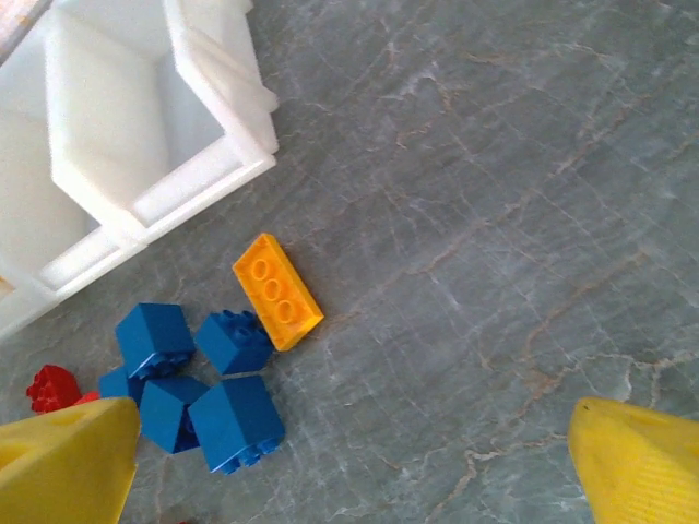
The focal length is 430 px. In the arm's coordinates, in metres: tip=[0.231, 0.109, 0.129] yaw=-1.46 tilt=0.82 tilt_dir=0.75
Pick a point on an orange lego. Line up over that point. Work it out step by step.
Orange lego: pixel (279, 290)
Where the gripper would land: (496, 375)
Gap right in the picture ≈ -0.116 m
Gap up in the picture ≈ 0.043 m
Picture right, in the arm's axes = (cos(yaw), sin(yaw)) = (cos(-1.46), sin(-1.46)) = (0.111, -0.994)
Picture up, in the arm's axes = (-sin(yaw), cos(yaw)) = (0.994, 0.111)
Move = gap right × picture right + gap up × picture up = -0.116 × (0.111, -0.994) + 0.043 × (0.994, 0.111) = (0.030, 0.120) m
Goal = tip + move = (0.231, 0.109) + (0.030, 0.120) = (0.261, 0.229) m
Distance to move = √(0.030² + 0.120²) = 0.124 m
Lined up before moving (within 0.02 m)? 0.124 ≥ 0.02, so no
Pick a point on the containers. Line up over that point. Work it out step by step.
Containers: pixel (121, 143)
Where the gripper would land: (496, 375)
Gap right in the picture ≈ -0.236 m
Gap up in the picture ≈ 0.151 m
Picture right, in the arm's axes = (cos(yaw), sin(yaw)) = (cos(-1.46), sin(-1.46)) = (0.111, -0.994)
Picture up, in the arm's axes = (-sin(yaw), cos(yaw)) = (0.994, 0.111)
Move = gap right × picture right + gap up × picture up = -0.236 × (0.111, -0.994) + 0.151 × (0.994, 0.111) = (0.124, 0.251) m
Goal = tip + move = (0.231, 0.109) + (0.124, 0.251) = (0.355, 0.360) m
Distance to move = √(0.124² + 0.251²) = 0.280 m
Lined up before moving (within 0.02 m)? 0.280 ≥ 0.02, so no
